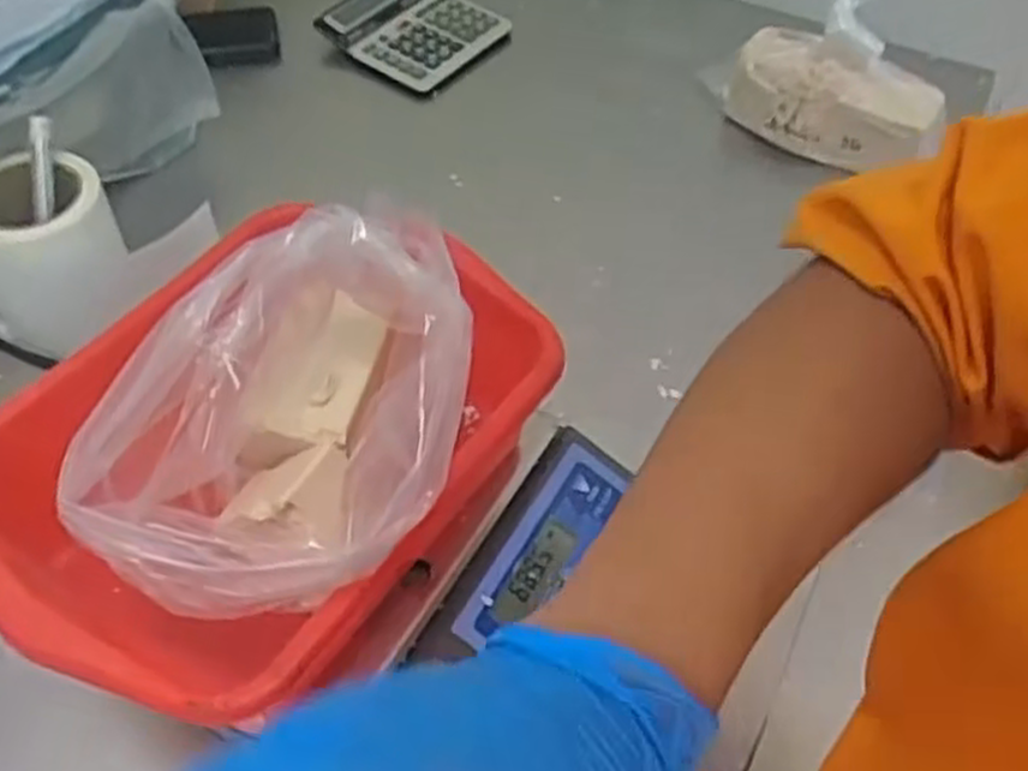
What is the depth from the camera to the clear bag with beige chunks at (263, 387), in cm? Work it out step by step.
Opposite edges: (440, 233), (135, 588)
Real size across the line of sight ≈ 22.8 cm
Size in pixels = √((440 − 135)² + (588 − 233)²) = 468 px
Focal length ≈ 950 px
Distance = focal length × real size ÷ size in pixels = 950 × 22.8 ÷ 468 = 46.3 cm
